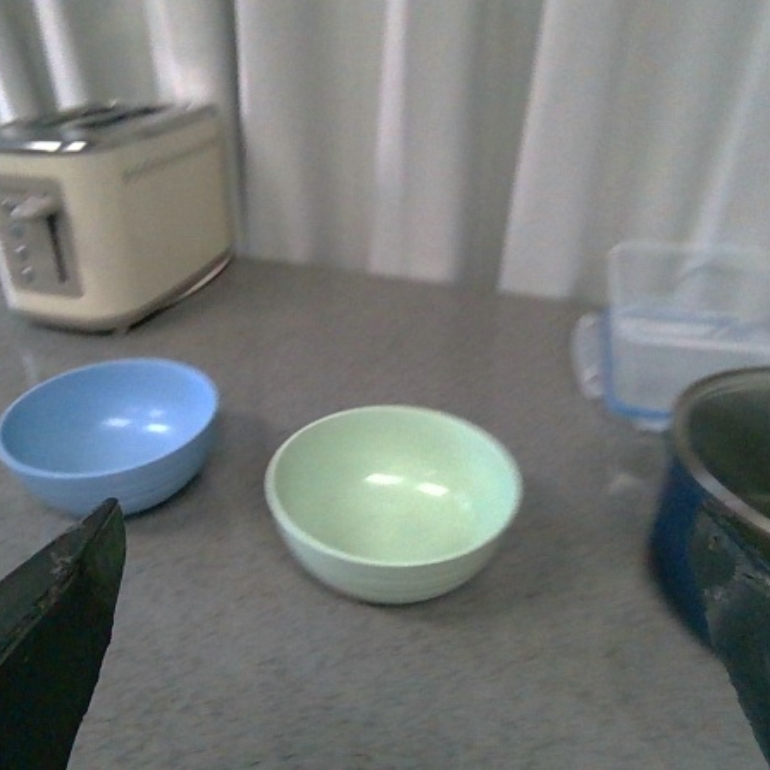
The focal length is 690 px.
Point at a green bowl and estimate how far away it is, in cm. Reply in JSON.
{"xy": [391, 500], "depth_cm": 42.4}
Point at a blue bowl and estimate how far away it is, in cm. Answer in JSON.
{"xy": [109, 434], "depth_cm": 48.4}
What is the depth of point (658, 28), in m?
0.577
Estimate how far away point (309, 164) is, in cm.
74.5
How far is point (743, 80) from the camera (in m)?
0.568
